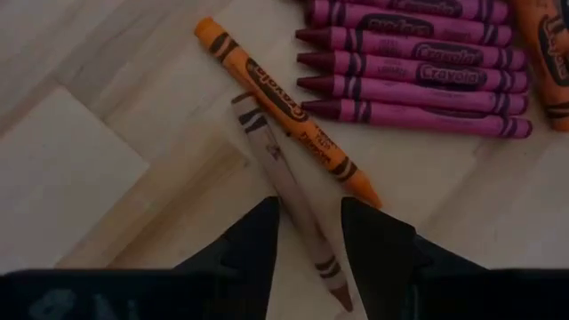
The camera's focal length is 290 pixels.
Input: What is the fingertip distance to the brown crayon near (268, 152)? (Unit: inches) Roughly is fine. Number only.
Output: 1
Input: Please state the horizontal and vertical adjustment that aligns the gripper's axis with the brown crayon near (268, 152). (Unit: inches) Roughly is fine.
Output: 1 left, 1 up
